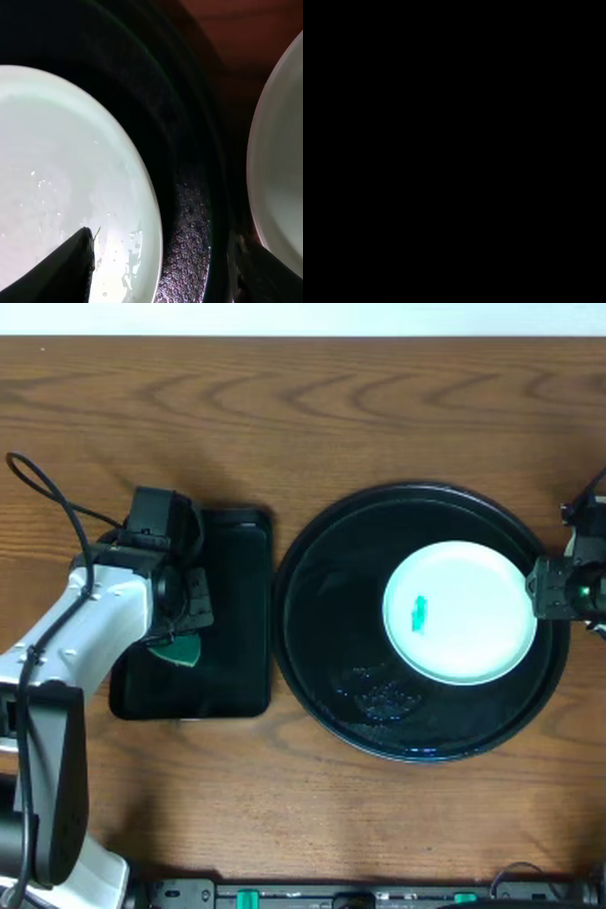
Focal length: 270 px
Operator: What depth does the camera see the spot at (68, 93) at?
1) 32.0 centimetres
2) 15.5 centimetres
Robot: 2) 15.5 centimetres
Operator: From this vantage point, how far off is the spot at (186, 59)?
1) 14.4 centimetres
2) 8.0 centimetres
Robot: 1) 14.4 centimetres
Operator: How far away from the viewer does the wet plate seen at (41, 151) sit?
1) 23.8 centimetres
2) 16.7 centimetres
Robot: 2) 16.7 centimetres
Operator: Which sits in front relative to the camera, the spot at (272, 18) or the spot at (34, 222)?
1) the spot at (272, 18)
2) the spot at (34, 222)
Robot: 1) the spot at (272, 18)
Operator: How far off is the spot at (186, 59) from the wet plate seen at (41, 151)?
1) 2.9 centimetres
2) 5.5 centimetres
3) 10.1 centimetres
Robot: 3) 10.1 centimetres
Operator: Tell me the distance between the camera and the spot at (95, 187).
1) 16.1 centimetres
2) 24.1 centimetres
Robot: 1) 16.1 centimetres
